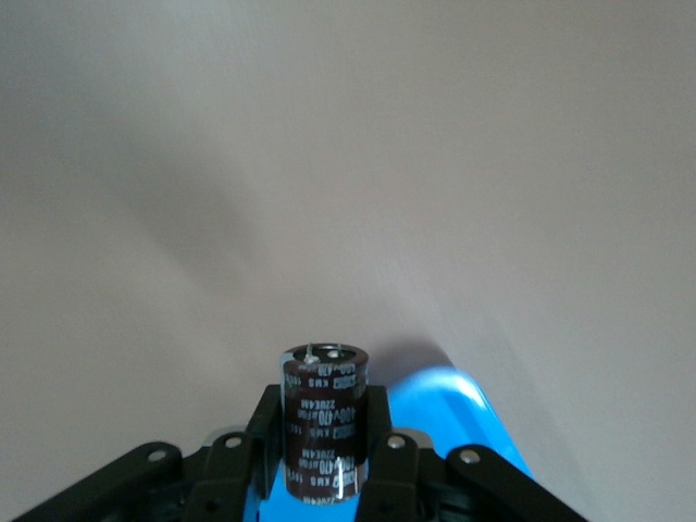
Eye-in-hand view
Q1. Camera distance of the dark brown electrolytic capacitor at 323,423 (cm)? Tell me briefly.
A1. About 12.9 centimeters from the camera.

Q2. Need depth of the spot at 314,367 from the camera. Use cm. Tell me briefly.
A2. Estimated at 12.9 centimeters.

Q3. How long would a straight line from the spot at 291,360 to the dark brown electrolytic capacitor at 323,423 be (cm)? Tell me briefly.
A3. 2.2 centimeters or so.

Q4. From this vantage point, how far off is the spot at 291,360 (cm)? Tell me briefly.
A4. Somewhere near 13.7 centimeters.

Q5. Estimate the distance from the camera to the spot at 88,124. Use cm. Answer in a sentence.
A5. The depth is 23.4 centimeters.

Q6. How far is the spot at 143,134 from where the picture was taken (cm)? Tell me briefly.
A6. Approximately 24.0 centimeters.

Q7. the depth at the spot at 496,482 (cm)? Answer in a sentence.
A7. I'd say 10.0 centimeters.

